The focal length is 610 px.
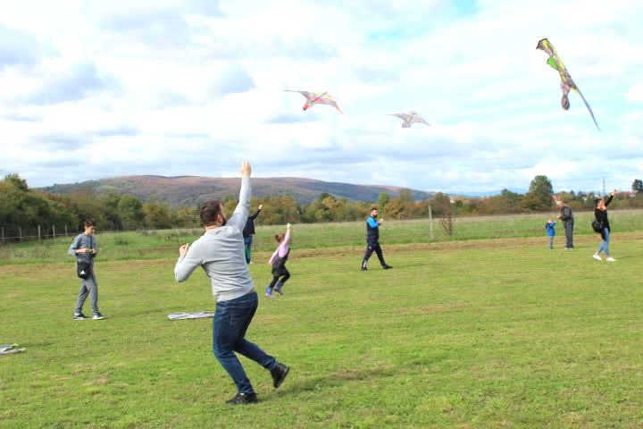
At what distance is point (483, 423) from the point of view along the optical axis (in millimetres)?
5145

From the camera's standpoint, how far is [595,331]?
8.62 metres

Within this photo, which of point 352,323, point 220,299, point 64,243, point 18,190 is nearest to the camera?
point 220,299

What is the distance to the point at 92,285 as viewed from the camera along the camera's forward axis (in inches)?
494

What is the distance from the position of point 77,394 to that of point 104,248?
3469 centimetres

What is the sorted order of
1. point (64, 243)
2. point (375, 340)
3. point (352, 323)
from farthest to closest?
point (64, 243), point (352, 323), point (375, 340)

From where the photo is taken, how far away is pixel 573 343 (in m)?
7.85

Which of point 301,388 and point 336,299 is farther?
point 336,299

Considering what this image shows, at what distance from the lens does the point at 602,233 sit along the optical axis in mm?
18906

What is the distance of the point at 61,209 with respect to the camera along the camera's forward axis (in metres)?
73.2

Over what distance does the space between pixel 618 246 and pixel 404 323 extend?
18.8m

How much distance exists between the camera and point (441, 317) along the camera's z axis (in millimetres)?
10500

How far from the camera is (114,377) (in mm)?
7324

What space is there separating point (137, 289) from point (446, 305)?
9.90m

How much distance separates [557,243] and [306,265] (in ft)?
41.3

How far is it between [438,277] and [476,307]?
5810 mm

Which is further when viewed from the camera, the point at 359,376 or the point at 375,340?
the point at 375,340

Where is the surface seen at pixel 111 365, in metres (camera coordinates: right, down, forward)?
(-2.78, 1.99, 8.01)

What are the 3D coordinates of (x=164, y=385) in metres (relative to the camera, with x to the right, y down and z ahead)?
(-1.77, 1.93, 6.84)

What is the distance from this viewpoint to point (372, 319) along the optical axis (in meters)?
10.7

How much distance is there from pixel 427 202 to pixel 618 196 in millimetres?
23349

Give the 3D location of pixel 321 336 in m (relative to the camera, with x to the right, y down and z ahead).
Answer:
(0.01, 1.89, 9.40)

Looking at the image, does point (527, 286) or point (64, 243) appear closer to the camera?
point (527, 286)
